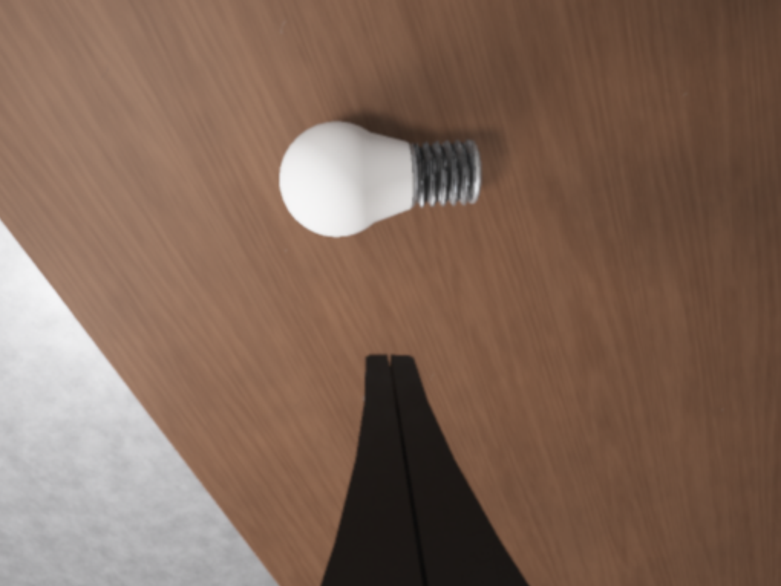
1. Gripper needs to go left or right to reach pixel <418, 315>? Answer in a sentence.
Relative to the gripper, pixel <418, 315> is on the right.
2. Gripper needs to go left or right to reach pixel <752, 94>? Answer in a sentence.
Relative to the gripper, pixel <752, 94> is on the right.
3. How much should the end effector move right or left, up or down, and forward or back to get to the bulb near <371, 176> in centimeters? Answer in a sentence.
From the current fingertip position, the bulb near <371, 176> is reached by moving 0.0 cm to the left, 1.5 cm up and 8.7 cm forward.
4. Estimate depth: pixel <752, 94>. Report lengths in centimeters. Answer in a sentence.
Measured from the camera, pixel <752, 94> is 20.9 cm away.
5. If I want the jaws centered on pixel <752, 94> vertically in the wrist view, how far up or down do I go in centimeters? Answer in a sentence.
In the gripper's frame, pixel <752, 94> sits relative to its pointing line, up or down, at 3.8 cm up.
